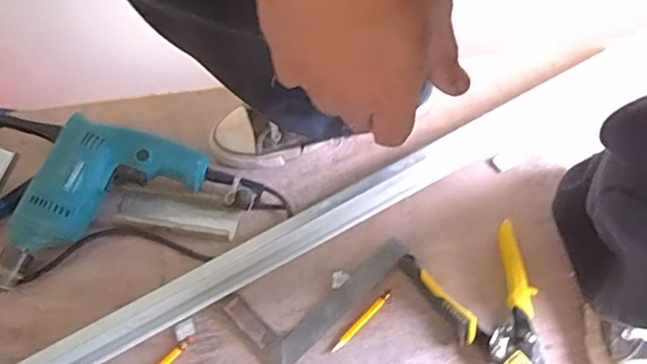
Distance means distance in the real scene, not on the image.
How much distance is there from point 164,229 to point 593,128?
0.55 meters

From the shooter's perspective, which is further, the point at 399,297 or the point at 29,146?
the point at 29,146

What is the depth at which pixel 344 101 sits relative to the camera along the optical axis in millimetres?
300

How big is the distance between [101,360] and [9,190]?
0.24m

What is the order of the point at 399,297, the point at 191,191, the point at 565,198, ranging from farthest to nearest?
1. the point at 191,191
2. the point at 399,297
3. the point at 565,198

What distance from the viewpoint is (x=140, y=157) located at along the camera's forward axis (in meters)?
0.66

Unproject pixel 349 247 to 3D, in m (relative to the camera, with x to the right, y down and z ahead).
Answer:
(0.030, 0.075, 0.651)

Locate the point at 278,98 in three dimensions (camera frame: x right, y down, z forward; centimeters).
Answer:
(-4.1, -7.4, 51.4)

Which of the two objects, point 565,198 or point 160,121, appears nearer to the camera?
point 565,198

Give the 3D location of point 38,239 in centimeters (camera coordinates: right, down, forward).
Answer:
(-31.3, 6.4, 62.0)

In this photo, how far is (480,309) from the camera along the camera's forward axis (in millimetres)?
621

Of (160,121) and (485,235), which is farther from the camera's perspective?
(160,121)

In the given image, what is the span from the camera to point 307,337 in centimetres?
59.4

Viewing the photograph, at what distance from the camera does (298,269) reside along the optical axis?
25.08 inches

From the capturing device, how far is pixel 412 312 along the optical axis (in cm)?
61.0

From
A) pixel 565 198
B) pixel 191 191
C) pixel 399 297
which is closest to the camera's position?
pixel 565 198

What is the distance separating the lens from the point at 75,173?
0.63 meters

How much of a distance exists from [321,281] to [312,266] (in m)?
0.02

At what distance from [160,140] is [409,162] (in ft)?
0.95

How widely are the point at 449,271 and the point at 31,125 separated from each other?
559 mm

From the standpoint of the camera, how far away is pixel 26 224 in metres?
0.62

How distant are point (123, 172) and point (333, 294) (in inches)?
11.06

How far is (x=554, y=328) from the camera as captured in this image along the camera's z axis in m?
0.61
